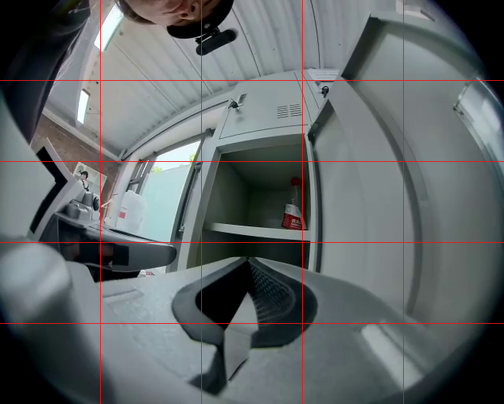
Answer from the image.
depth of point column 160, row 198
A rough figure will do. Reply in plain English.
Measured from the camera, point column 160, row 198 is 154 centimeters away.
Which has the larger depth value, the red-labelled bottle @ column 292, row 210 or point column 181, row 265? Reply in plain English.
Of the red-labelled bottle @ column 292, row 210 and point column 181, row 265, the more distant from the viewpoint is the red-labelled bottle @ column 292, row 210.
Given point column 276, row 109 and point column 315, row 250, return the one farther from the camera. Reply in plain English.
Between point column 276, row 109 and point column 315, row 250, the more distant from the lens is point column 276, row 109.
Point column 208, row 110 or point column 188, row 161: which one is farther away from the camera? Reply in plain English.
Of the pair point column 208, row 110 and point column 188, row 161, the one farther out is point column 188, row 161.
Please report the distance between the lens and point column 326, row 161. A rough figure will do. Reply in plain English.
In this image, the depth of point column 326, row 161 is roughly 18 centimeters.
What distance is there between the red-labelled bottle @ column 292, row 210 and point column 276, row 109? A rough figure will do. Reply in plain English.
The actual distance between the red-labelled bottle @ column 292, row 210 and point column 276, row 109 is close to 33 centimeters.
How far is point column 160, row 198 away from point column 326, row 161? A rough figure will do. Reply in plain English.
The distance from point column 160, row 198 to point column 326, row 161 is 202 centimeters.
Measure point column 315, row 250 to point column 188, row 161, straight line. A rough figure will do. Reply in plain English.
The straight-line distance between point column 315, row 250 and point column 188, row 161 is 193 centimeters.
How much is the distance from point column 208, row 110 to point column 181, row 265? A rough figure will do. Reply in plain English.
The distance of point column 208, row 110 from point column 181, row 265 is about 183 centimeters.
